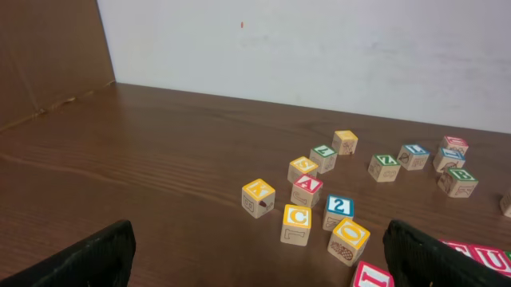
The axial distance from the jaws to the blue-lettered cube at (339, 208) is 0.160 m.
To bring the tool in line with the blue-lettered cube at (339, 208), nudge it right.
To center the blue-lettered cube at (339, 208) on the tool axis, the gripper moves 0.093 m right and 0.122 m down.
